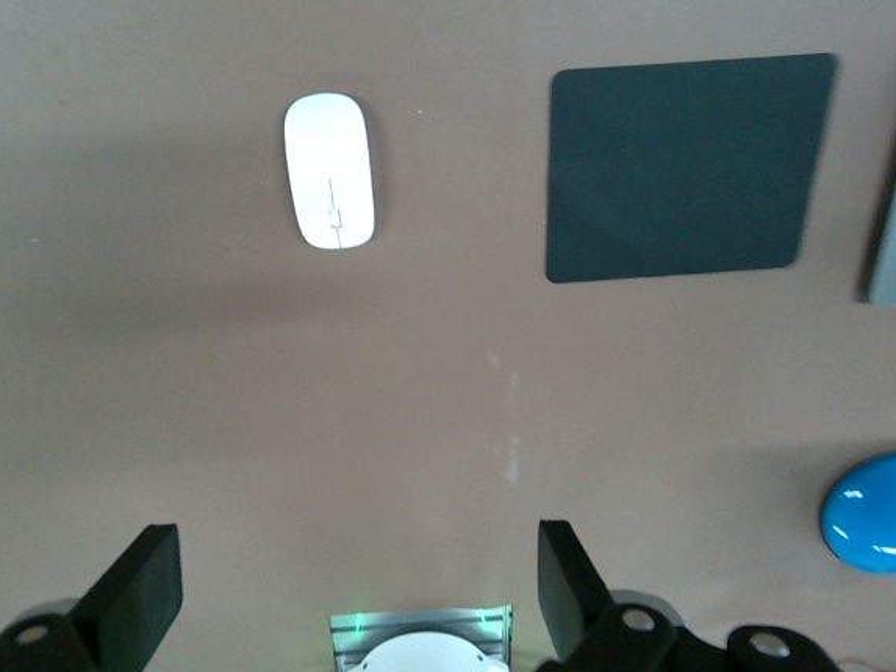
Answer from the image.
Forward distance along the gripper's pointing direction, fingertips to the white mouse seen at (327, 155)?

Roughly 28.0 centimeters ahead of the tips.

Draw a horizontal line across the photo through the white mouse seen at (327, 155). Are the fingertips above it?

Nope.

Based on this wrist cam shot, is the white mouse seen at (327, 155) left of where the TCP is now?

yep

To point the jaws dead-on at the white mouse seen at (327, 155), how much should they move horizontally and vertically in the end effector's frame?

It's 4.2 centimeters left and 14.4 centimeters up in the gripper's frame.

